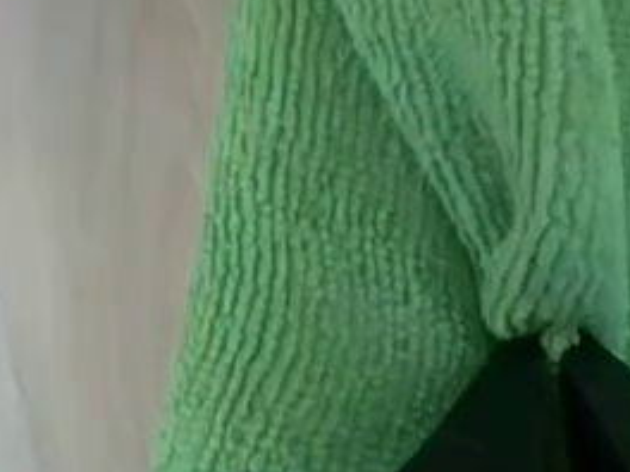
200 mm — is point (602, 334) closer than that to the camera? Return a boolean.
true

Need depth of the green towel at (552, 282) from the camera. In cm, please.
Somewhere near 10.3 cm.

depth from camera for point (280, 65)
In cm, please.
Roughly 12.0 cm from the viewpoint.

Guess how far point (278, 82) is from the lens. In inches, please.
4.7 in from the camera.

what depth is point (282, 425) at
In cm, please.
Approximately 11.5 cm.

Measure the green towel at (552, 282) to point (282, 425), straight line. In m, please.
About 0.044 m, straight-line.

